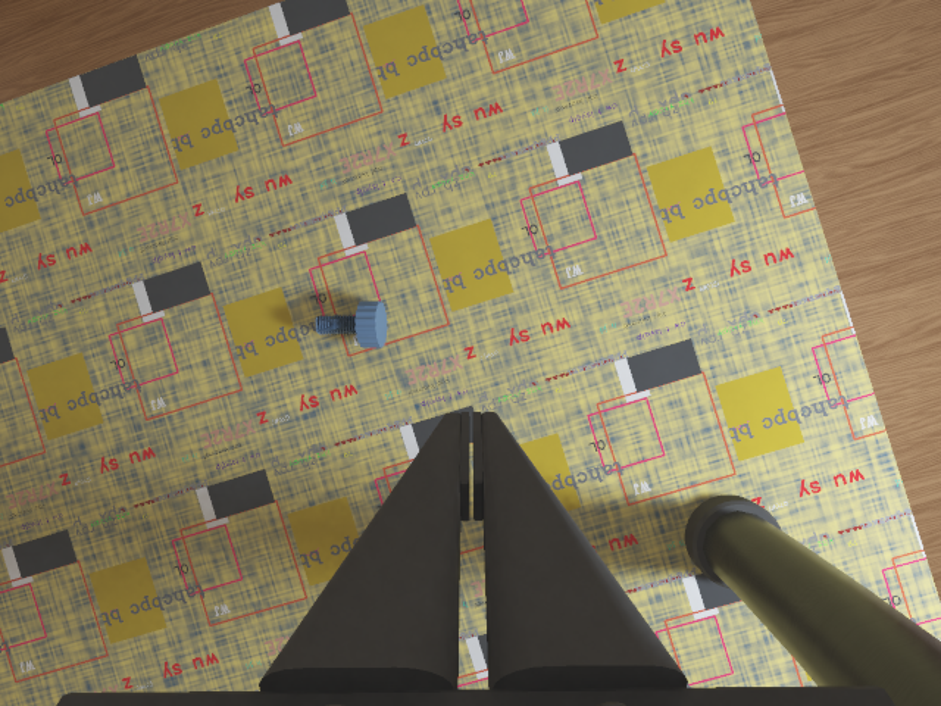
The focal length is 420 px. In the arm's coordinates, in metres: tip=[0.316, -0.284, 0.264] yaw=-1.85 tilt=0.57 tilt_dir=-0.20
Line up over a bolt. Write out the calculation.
Bolt: pixel (363, 324)
Going straight down, the gripper lands at: (485, 370)
Error right in the picture ≈ -0.117 m
Error up in the picture ≈ 0.048 m
Picture right, in the arm's axes = (cos(yaw), sin(yaw)) = (cos(-1.85), sin(-1.85)) = (-0.276, -0.961)
Picture up, in the arm's axes = (-sin(yaw), cos(yaw)) = (0.961, -0.276)
Move = error right × picture right + error up × picture up = -0.117 × (-0.276, -0.961) + 0.048 × (0.961, -0.276) = (0.078, 0.099) m
Goal = tip + move = (0.316, -0.284) + (0.078, 0.099) = (0.394, -0.185) m
Distance to move = √(0.078² + 0.099²) = 0.126 m
Lined up already (within 0.02 m)? 0.126 ≥ 0.02, so no
